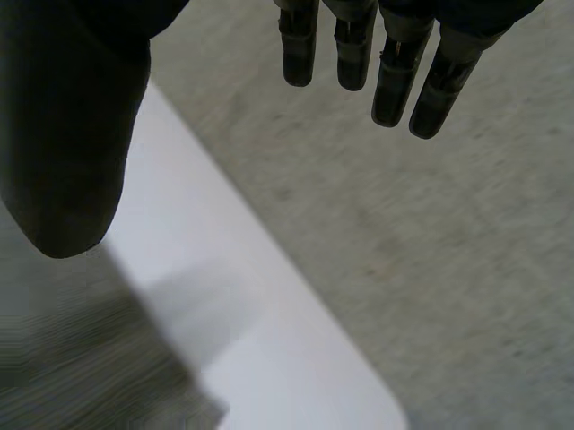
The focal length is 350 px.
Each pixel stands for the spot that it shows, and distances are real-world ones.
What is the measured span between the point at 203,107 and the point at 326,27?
26.5cm

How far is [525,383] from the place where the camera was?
1.798 feet

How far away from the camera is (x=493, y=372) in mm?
561

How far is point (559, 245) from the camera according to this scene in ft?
1.680

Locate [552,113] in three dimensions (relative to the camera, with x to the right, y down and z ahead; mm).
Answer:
(381, -140, 495)

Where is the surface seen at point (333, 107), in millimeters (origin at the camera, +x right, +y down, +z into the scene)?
(83, -176, 596)

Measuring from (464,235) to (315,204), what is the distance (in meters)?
0.244

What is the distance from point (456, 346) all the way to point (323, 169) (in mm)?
365

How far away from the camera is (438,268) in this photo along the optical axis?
0.571 metres

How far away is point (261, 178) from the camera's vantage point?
2.147 feet

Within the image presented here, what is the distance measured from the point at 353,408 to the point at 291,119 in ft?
1.529

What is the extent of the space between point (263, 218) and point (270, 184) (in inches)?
2.56

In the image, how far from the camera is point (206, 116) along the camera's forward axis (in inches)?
26.64

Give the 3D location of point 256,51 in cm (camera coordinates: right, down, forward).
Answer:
(-4.8, -28.7, 62.9)

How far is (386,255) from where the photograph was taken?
596 millimetres

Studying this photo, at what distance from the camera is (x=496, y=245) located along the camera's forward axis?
0.539 m

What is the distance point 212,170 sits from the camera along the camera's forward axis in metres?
0.650

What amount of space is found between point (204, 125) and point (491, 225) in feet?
1.727
